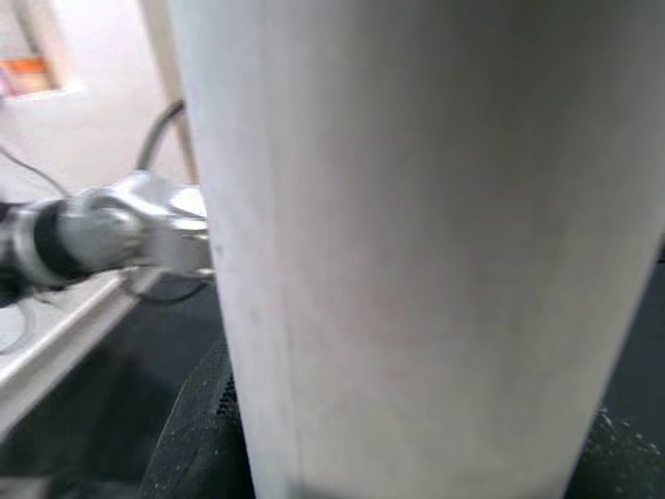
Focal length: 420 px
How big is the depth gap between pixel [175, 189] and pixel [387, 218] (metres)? 0.234 metres.
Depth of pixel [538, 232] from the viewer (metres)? 0.042 metres.
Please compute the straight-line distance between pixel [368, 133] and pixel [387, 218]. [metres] 0.009 metres.
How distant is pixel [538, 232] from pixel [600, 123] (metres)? 0.011 metres.
